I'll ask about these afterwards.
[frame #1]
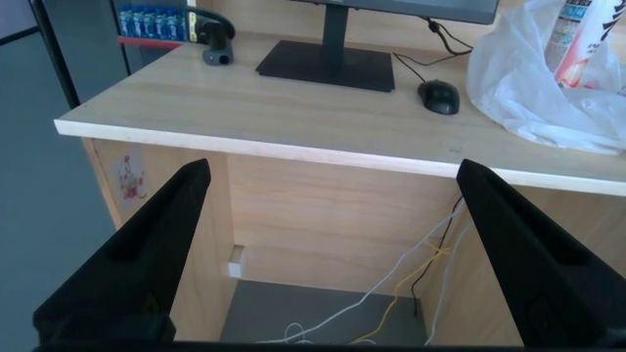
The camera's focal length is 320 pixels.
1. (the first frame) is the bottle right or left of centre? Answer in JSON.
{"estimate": "right"}
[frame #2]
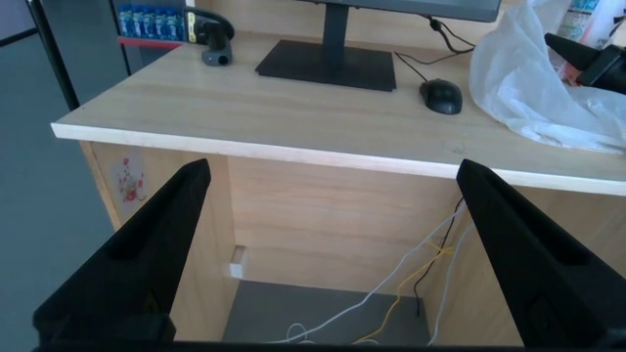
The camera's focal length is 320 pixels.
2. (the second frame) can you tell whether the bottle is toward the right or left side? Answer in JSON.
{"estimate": "left"}
